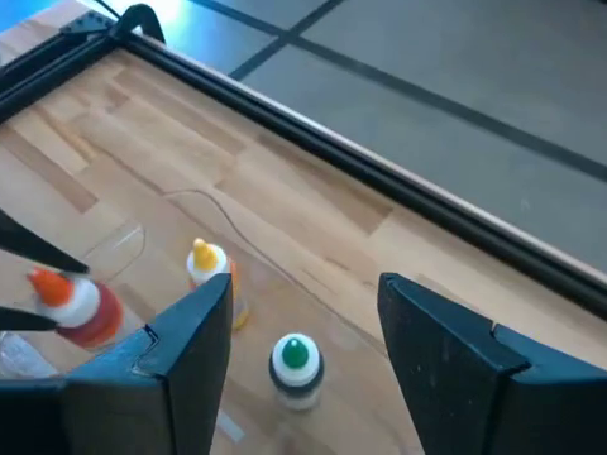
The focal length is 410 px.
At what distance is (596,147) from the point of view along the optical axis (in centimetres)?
160.5

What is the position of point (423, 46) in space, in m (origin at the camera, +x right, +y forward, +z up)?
(0.554, 1.947, 0.846)

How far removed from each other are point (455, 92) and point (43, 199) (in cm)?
171.9

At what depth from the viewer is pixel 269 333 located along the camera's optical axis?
1.134ft

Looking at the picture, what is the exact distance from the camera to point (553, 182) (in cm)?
151.3

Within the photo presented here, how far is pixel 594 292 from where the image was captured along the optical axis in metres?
0.35

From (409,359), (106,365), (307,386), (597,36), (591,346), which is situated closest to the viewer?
(106,365)

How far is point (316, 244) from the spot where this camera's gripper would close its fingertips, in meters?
0.28

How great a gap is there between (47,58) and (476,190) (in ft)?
4.47

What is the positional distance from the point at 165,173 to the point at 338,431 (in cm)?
30.6

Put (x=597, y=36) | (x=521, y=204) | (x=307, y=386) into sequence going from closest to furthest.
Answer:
1. (x=307, y=386)
2. (x=521, y=204)
3. (x=597, y=36)

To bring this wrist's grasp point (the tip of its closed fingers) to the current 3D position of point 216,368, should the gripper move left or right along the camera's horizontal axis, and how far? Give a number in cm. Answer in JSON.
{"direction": "left", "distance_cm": 2.1}

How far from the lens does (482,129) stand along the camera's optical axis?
1658 mm

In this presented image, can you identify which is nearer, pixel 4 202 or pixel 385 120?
pixel 4 202

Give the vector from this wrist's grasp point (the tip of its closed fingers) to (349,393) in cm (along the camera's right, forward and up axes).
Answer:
(3.2, 21.1, -11.0)

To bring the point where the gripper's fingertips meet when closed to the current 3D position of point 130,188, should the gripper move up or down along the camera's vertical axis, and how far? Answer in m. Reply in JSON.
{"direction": "up", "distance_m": 0.060}

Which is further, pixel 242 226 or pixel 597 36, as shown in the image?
pixel 597 36

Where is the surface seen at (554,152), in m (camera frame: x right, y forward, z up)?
(0.936, 1.592, 0.281)

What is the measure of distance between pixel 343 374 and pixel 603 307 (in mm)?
218

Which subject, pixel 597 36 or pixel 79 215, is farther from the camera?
pixel 597 36

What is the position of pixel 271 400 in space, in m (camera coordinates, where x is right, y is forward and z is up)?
(-0.025, 0.317, -0.134)

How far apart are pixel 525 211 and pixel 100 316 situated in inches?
59.45

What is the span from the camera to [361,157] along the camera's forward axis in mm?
429

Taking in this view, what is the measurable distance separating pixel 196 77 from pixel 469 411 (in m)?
0.51

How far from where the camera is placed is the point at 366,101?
174.9 cm

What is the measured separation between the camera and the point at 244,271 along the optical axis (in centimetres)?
37.7

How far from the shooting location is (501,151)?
5.238ft
